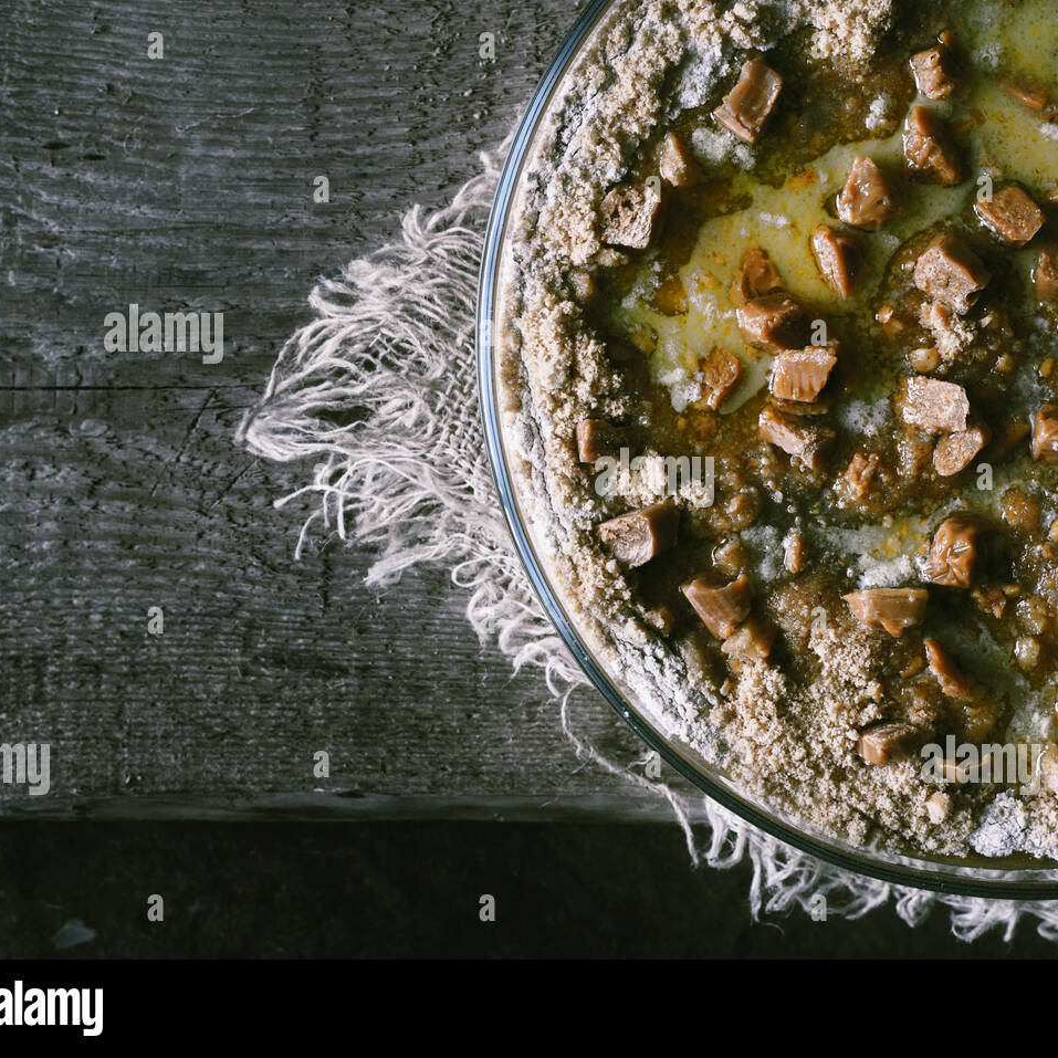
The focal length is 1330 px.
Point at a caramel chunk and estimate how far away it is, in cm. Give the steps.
Pixel: (889, 608)
Endpoints: (849, 607), (926, 608)
Apparent size = sqrt((926 - 849)**2 + (608 - 607)**2) = 77 px
Physical size ~ 1.7 cm
Distance from the camera = focal length * physical size / apparent size = 1330 * 1.7 / 77 = 29.4 cm
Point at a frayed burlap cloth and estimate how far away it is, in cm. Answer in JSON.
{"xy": [448, 512], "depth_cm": 32.9}
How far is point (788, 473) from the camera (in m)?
0.292
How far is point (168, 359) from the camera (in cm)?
32.9
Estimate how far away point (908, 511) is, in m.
0.295
